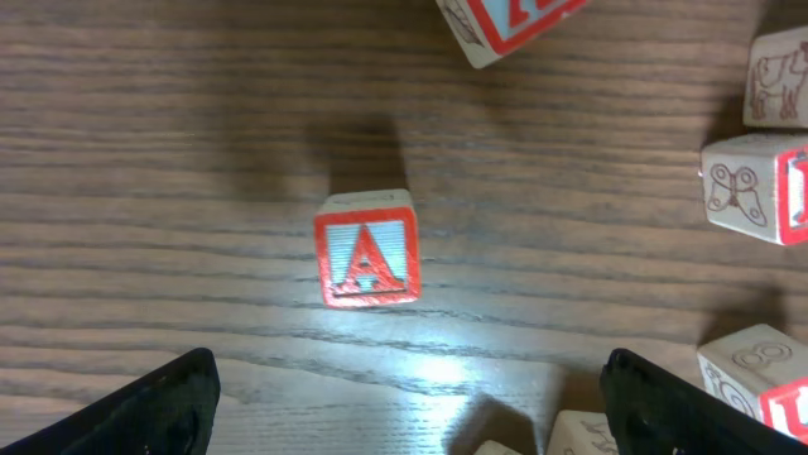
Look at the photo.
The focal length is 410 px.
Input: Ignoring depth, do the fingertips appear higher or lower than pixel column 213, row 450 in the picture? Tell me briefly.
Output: In the picture, the fingertips appear higher than pixel column 213, row 450.
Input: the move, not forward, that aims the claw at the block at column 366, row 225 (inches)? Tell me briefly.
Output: Jog 0.4 inches left and 0.8 inches up.
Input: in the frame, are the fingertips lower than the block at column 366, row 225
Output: Yep.
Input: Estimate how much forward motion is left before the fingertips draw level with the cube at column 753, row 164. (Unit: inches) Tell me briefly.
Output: Looks like 2.1 inches.
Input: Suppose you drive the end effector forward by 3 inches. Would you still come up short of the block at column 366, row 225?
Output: Nope.
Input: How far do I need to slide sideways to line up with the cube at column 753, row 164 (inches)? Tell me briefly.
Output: Close to 4.3 inches right.
